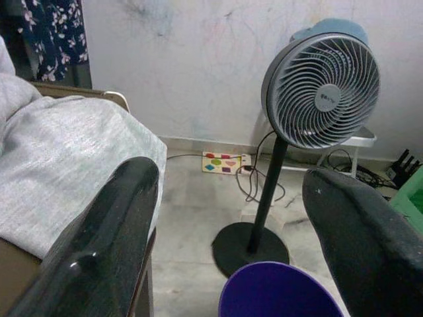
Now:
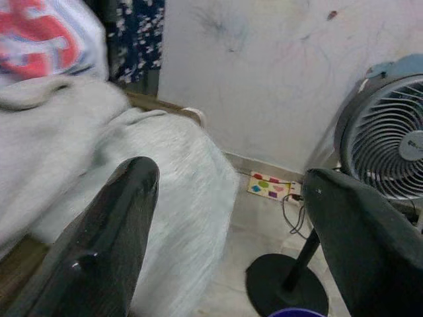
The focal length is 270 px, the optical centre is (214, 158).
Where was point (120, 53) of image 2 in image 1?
[37, 49]
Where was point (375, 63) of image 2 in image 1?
[295, 31]
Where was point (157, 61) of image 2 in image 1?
[83, 54]
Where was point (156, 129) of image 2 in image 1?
[69, 111]
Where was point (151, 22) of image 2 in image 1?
[66, 12]
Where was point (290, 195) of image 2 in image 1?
[242, 167]
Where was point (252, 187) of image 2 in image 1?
[206, 167]
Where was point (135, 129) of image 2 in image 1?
[45, 114]
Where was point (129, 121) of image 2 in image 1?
[38, 107]
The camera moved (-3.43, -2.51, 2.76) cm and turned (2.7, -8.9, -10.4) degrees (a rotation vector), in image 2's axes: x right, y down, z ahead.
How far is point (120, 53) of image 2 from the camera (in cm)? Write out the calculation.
Match in image 1: (37, 49)
Lens distortion: small
Without the rotation = (37, 49) rotated by (-2.7, 8.9, 10.4) degrees = (113, 48)
Shift in x = 113 − 120 = -7 px, too small to triangulate
Depth ≈ 78.1 cm
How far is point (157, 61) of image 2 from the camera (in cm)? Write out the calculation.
Match in image 1: (83, 54)
Lens distortion: small
Without the rotation = (83, 54) rotated by (-2.7, 8.9, 10.4) degrees = (151, 57)
Shift in x = 151 − 157 = -6 px, too small to triangulate
Depth ≈ 104.3 cm
